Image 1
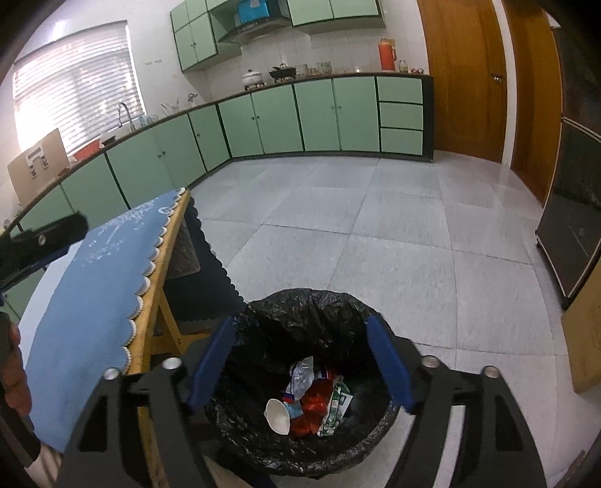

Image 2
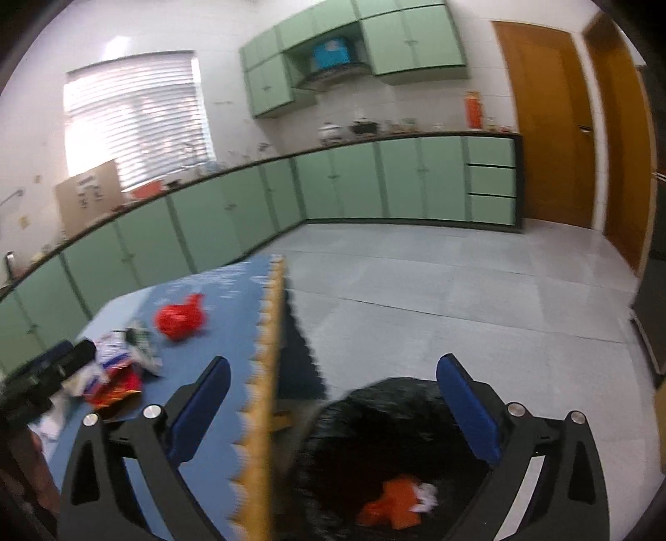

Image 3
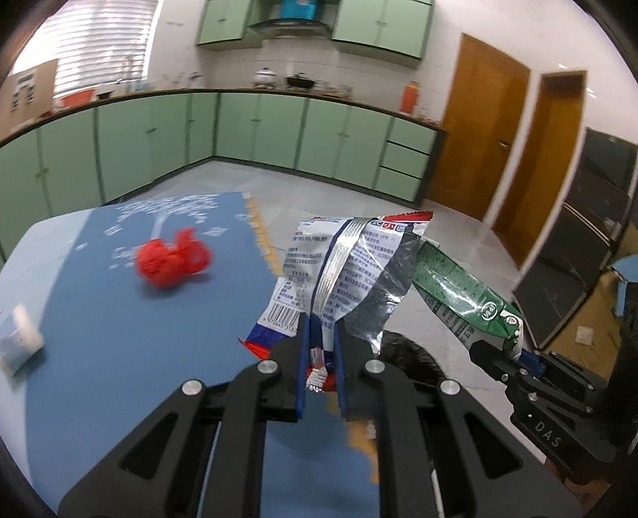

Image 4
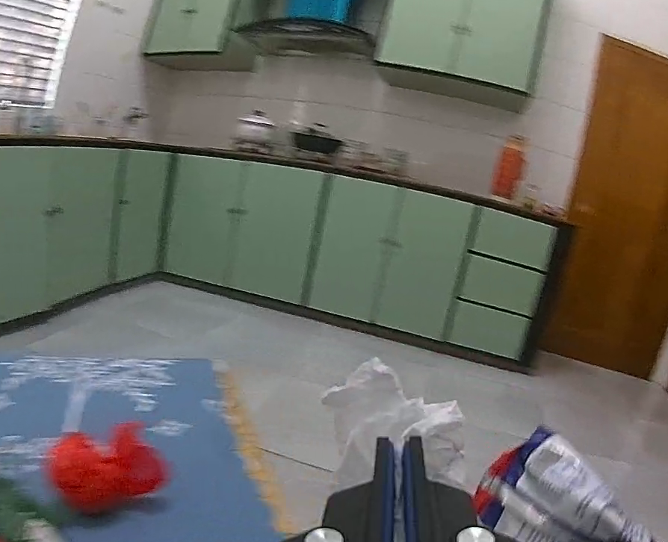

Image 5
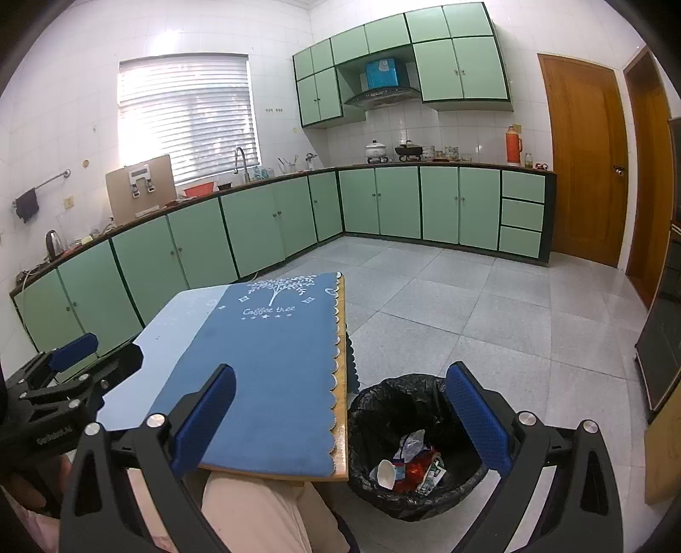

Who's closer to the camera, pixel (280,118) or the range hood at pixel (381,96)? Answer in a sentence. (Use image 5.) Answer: Of the range hood at pixel (381,96) and pixel (280,118), the one nearer the lens is the range hood at pixel (381,96).
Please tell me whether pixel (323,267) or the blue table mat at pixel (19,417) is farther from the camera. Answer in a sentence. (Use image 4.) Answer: Of pixel (323,267) and the blue table mat at pixel (19,417), the more remote from the camera is pixel (323,267).
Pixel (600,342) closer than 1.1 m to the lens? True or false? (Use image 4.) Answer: false
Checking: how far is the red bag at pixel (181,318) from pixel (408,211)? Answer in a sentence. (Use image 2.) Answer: The estimated distance from pixel (408,211) to the red bag at pixel (181,318) is 2.074 m.
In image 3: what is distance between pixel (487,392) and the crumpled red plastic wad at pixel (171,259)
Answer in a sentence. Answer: distance from pixel (487,392) to the crumpled red plastic wad at pixel (171,259) is roughly 1.093 m
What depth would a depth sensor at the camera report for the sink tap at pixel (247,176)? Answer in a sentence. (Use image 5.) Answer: Along the camera's viewing axis, the sink tap at pixel (247,176) is 2.299 m out.
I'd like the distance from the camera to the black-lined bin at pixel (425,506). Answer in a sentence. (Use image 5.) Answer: The distance from the camera to the black-lined bin at pixel (425,506) is 0.327 m.
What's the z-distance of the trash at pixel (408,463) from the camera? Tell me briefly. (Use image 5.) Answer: The depth of the trash at pixel (408,463) is 0.547 m.
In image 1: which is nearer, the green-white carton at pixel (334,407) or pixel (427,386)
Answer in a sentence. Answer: Between the green-white carton at pixel (334,407) and pixel (427,386), the one closer to the camera is pixel (427,386).
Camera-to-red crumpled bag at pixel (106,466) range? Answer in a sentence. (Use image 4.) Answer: The red crumpled bag at pixel (106,466) sits 0.265 m from the camera.
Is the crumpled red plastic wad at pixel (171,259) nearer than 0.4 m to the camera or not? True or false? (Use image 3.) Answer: true
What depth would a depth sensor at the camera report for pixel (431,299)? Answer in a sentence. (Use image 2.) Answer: The estimated depth of pixel (431,299) from the camera is 1.166 m.
